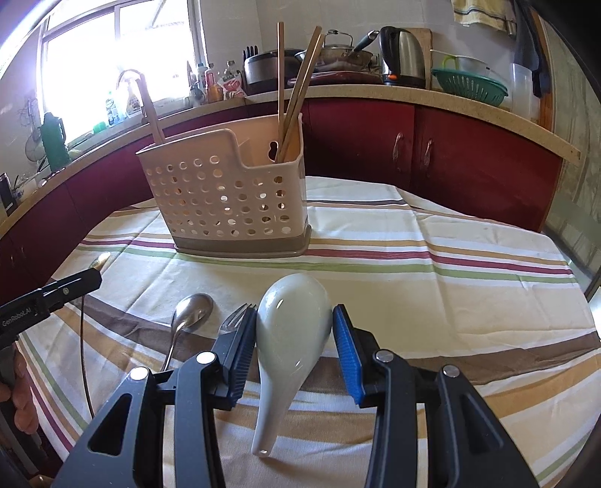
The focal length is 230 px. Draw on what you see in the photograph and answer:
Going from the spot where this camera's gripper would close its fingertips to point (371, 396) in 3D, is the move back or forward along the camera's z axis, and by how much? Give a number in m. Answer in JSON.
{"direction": "back", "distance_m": 0.067}

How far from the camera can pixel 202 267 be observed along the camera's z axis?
26.1 cm

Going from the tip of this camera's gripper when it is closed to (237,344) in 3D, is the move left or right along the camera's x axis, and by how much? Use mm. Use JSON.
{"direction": "left", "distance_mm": 24}

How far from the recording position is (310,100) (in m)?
0.602

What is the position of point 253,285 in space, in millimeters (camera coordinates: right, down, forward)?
(-41, 29, 231)

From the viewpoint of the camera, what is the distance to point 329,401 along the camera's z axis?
0.448 feet

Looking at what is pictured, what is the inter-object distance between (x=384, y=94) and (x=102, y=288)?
2.260 ft

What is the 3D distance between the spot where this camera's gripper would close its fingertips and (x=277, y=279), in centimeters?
10.7

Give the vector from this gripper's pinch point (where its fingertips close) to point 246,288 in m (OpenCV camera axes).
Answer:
(-0.049, -0.005, 0.099)

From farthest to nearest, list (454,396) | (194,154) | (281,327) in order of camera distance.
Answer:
(194,154)
(281,327)
(454,396)

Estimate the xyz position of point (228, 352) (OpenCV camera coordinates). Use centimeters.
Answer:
(-2.5, 3.7, 8.1)

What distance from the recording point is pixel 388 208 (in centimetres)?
31.5

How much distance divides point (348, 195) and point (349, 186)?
0.174ft

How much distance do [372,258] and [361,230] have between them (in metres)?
0.054

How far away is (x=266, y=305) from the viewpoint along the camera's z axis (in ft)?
0.369

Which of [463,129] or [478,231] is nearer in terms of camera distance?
[478,231]

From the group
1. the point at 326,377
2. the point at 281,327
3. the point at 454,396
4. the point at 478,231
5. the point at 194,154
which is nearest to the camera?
the point at 454,396

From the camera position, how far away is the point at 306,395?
14.3 cm

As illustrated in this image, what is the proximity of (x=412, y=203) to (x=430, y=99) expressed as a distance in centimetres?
27.2

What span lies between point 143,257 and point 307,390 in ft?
0.959

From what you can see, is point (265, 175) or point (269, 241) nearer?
point (265, 175)

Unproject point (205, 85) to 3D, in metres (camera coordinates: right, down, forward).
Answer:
(-0.512, -0.998, 0.985)

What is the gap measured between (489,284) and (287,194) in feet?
0.802

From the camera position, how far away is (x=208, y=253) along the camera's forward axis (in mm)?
273

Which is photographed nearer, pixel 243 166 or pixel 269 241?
pixel 243 166

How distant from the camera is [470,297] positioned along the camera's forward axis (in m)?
0.180

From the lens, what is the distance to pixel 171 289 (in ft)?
0.774
